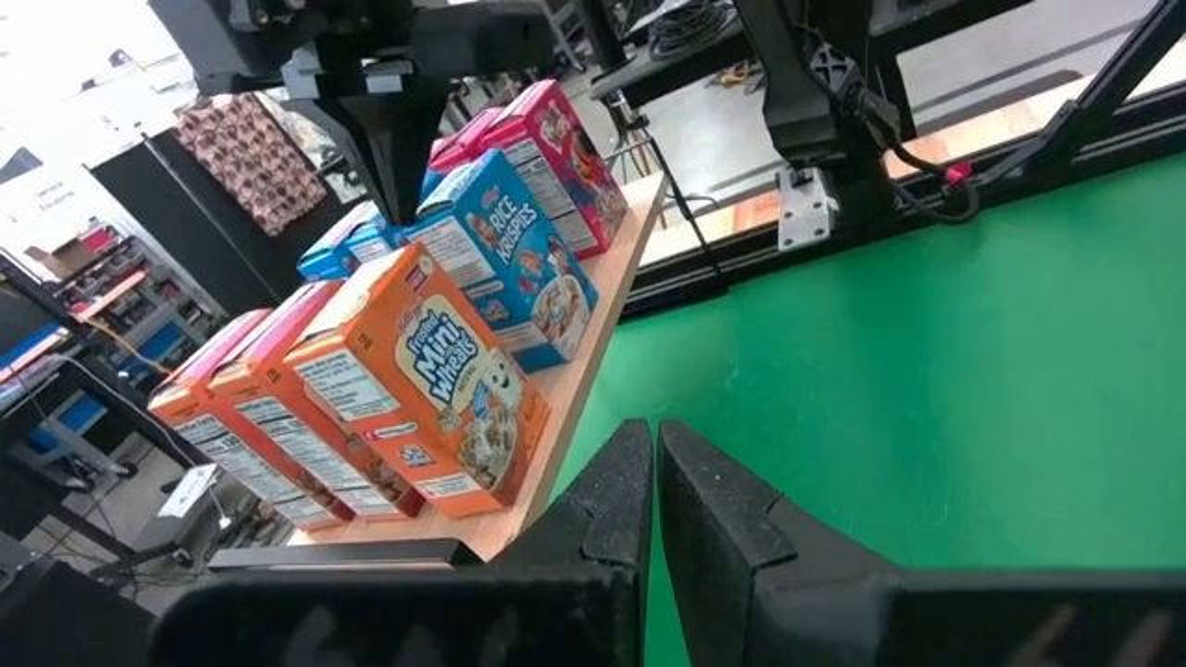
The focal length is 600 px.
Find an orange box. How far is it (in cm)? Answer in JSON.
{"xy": [397, 354], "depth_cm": 26.0}
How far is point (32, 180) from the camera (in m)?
4.237
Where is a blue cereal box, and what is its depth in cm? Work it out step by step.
Pixel: (484, 228)
Opposite edges: (443, 182), (580, 337)
Span in the image = sqrt((580 - 443)^2 + (337 - 182)^2) = 207 px
Actual span ≈ 12.6 cm
Depth = focal length * actual span / span in the image = 600 * 12.6 / 207 = 36.5 cm
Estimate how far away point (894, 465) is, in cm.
37.8
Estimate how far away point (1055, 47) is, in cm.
218.4
